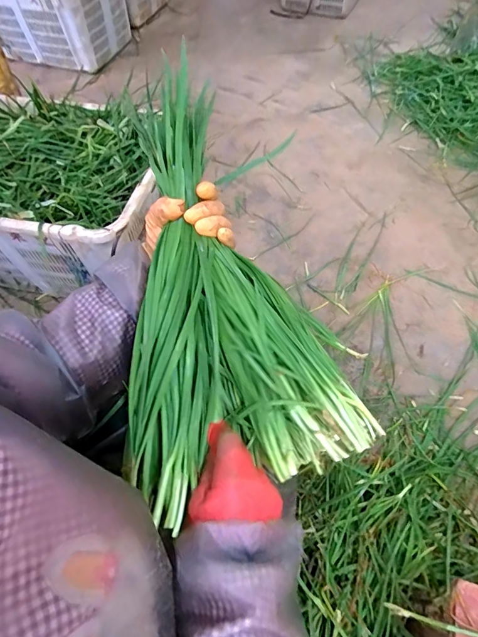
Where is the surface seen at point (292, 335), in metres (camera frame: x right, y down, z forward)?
(0.055, 0.018, 0.385)

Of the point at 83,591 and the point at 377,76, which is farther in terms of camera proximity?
the point at 377,76

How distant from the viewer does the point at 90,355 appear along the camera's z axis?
39.4cm

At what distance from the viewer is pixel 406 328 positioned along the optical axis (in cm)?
107.7

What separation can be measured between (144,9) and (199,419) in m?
2.502

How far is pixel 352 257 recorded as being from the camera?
1.203 metres

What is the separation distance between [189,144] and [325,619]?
0.686 metres

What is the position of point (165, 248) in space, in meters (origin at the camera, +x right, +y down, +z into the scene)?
(-0.081, -0.077, 0.413)

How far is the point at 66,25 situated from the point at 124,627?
2053 millimetres

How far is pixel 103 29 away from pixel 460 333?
201.3 cm

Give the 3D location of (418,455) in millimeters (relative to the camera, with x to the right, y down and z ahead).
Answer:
(419, 321, 873)

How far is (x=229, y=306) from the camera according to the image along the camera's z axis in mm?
386

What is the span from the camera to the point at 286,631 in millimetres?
288

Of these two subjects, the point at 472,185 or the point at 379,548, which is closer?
the point at 379,548

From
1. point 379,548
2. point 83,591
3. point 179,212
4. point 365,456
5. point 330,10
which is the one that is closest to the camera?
point 83,591

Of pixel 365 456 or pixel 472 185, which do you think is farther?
pixel 472 185

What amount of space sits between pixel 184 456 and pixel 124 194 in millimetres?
720

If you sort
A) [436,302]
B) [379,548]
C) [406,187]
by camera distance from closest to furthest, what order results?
[379,548]
[436,302]
[406,187]

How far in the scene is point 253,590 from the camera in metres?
0.288

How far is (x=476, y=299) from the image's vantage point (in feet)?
3.674

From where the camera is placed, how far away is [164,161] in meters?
0.424

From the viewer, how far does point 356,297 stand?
1134mm

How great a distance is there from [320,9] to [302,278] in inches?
74.54
